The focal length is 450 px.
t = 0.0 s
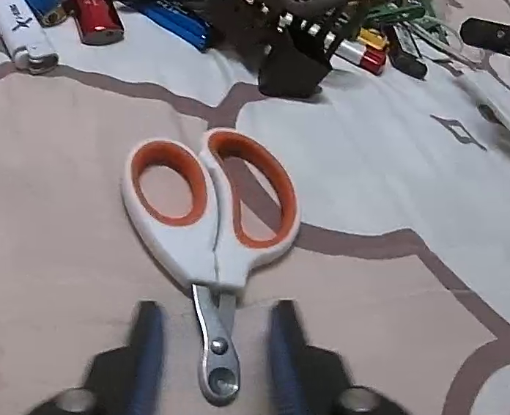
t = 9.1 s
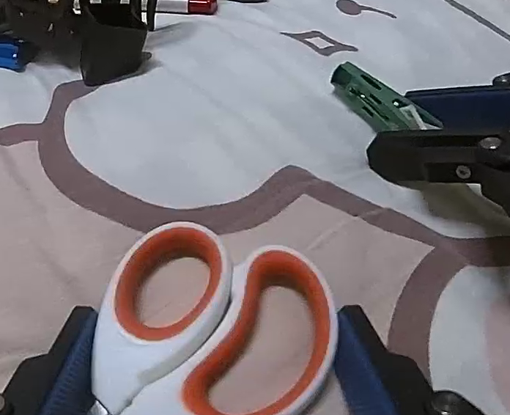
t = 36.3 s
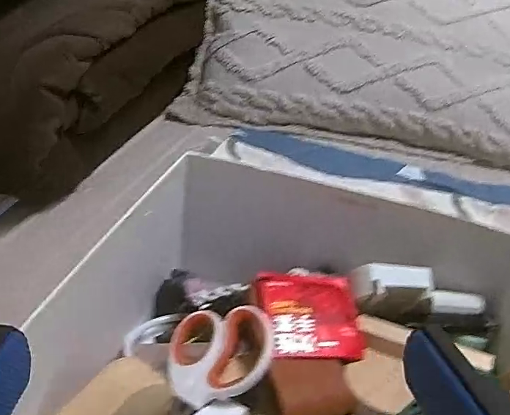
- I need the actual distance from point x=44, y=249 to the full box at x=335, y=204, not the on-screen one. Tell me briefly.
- Estimated: 28.0 centimeters.
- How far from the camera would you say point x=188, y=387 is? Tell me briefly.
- About 22.5 centimeters.
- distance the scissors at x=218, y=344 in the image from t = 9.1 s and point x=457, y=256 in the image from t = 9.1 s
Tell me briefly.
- 7.9 centimeters
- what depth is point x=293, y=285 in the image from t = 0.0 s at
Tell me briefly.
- I'd say 14.2 centimeters.
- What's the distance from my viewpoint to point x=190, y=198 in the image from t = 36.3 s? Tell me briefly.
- It's about 33.4 centimeters away.
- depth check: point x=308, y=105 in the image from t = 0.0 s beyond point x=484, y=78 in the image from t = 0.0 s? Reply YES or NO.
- NO
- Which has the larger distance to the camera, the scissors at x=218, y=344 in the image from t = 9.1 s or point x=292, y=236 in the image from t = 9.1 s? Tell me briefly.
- Farther: point x=292, y=236 in the image from t = 9.1 s
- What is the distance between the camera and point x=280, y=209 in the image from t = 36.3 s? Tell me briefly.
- Approximately 32.0 centimeters.
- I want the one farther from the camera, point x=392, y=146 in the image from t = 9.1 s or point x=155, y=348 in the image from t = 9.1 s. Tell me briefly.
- Point x=392, y=146 in the image from t = 9.1 s lies farther out.
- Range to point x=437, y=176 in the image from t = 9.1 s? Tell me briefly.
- Depth: 13.9 centimeters.
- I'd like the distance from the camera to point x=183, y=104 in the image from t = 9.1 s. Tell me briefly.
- It's about 16.5 centimeters away.
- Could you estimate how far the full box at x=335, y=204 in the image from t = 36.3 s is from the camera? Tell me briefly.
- Close to 30.9 centimeters.
